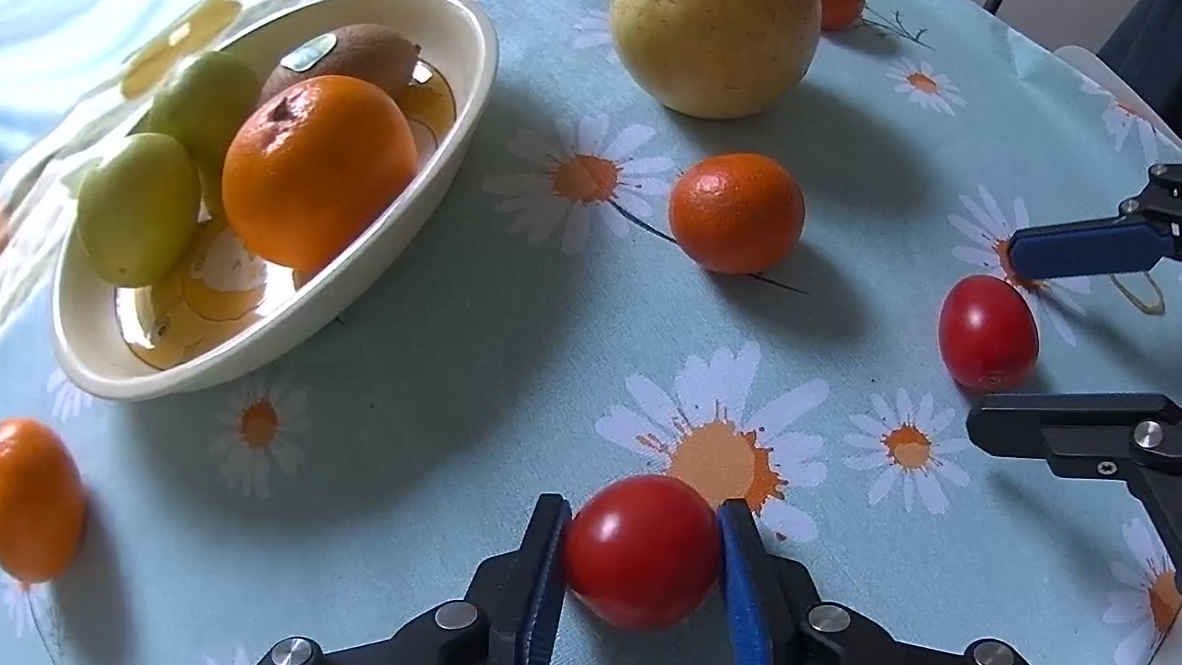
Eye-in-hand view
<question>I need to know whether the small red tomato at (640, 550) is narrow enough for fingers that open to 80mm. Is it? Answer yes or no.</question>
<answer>yes</answer>
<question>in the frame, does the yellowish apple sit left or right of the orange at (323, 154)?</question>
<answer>right</answer>
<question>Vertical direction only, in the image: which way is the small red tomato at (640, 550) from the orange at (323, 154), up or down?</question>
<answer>down</answer>
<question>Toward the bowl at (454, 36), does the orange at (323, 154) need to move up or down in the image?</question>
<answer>up</answer>
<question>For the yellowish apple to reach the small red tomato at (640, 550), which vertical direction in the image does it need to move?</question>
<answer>down</answer>
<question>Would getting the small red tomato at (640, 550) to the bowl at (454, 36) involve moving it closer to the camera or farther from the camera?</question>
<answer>farther</answer>
